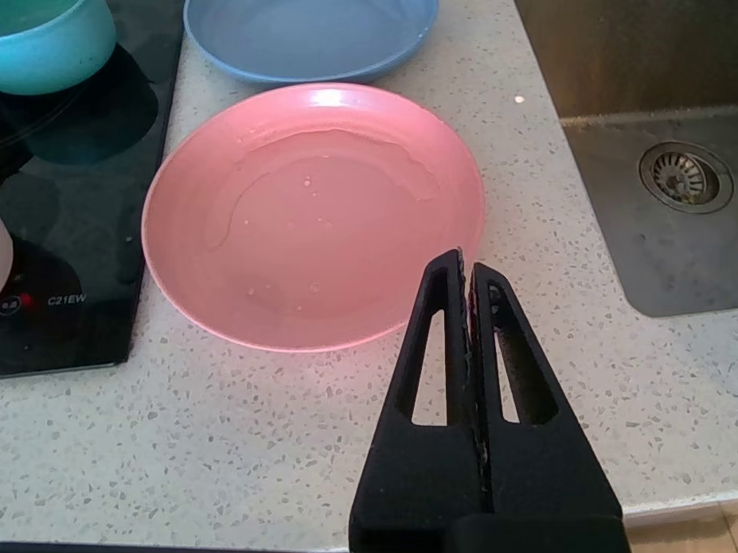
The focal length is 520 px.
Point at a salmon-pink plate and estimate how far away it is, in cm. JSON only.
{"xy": [316, 192], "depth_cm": 34.2}
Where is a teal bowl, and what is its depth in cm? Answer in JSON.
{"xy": [29, 44], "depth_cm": 35.8}
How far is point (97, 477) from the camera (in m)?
0.251
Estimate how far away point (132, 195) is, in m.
0.337
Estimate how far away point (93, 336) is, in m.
0.282
